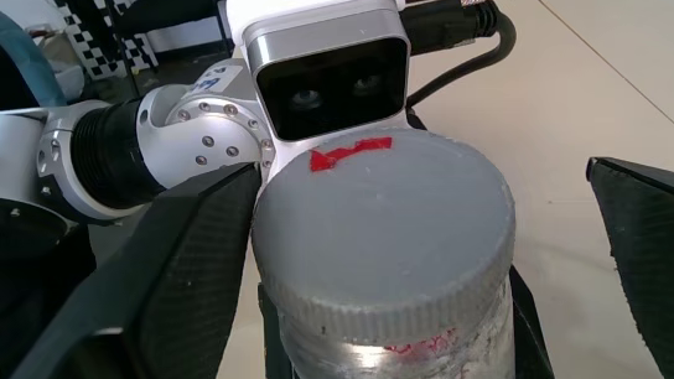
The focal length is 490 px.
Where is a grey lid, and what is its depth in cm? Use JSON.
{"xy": [384, 248], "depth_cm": 7.7}
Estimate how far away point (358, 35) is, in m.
0.119
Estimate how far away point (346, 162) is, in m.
0.097
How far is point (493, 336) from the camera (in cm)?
8.5
